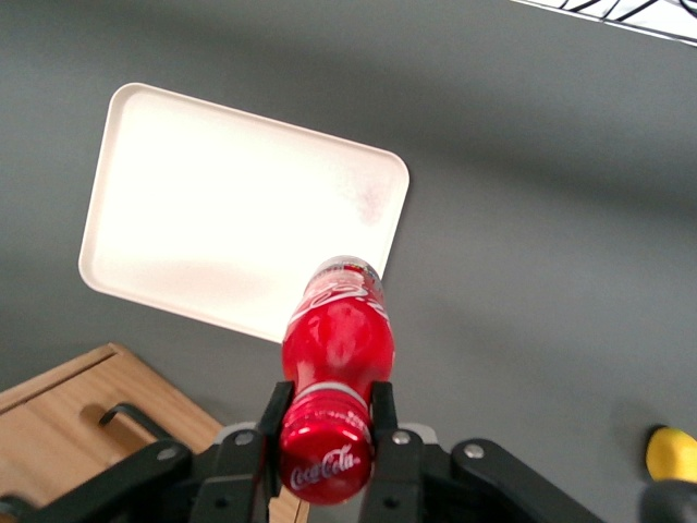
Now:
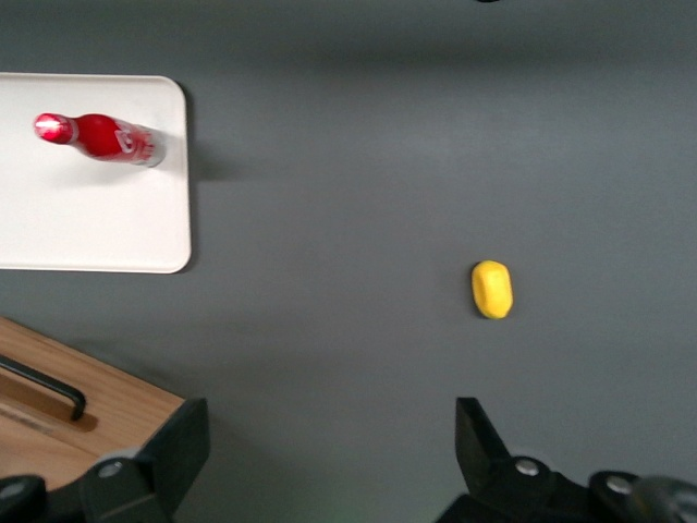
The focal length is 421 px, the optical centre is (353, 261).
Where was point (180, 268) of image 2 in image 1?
hidden
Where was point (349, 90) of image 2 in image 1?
[580, 218]
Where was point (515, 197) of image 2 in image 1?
out of view
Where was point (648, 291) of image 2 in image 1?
out of view
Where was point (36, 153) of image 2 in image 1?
[227, 195]
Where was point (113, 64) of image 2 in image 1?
[340, 126]
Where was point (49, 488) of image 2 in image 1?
on the gripper
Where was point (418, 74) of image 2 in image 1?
[656, 220]
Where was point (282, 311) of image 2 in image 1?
[439, 424]
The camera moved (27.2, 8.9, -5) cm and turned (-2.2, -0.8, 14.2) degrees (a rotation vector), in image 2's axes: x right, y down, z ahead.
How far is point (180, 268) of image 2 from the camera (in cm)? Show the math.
Same point in image 1: hidden, so can't triangulate
Depth by eye ≈ 59.9 cm
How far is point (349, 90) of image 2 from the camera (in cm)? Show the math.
Same point in image 1: (580, 218)
Lens distortion: small
Without the rotation = (580, 218) rotated by (2.2, 0.8, -14.2) degrees = (569, 145)
Disparity in x = 569 - 349 = 220 px
Pixels from centre = 569 - 353 = 216 px
Depth = (focal length × move right - pixels from centre × move ahead) / disparity = (421 × 27.2 - 216 × (-5)) / 220 = (11451.2 - (-1080)) / 220 = 12531.2 / 220 = 57.0 cm
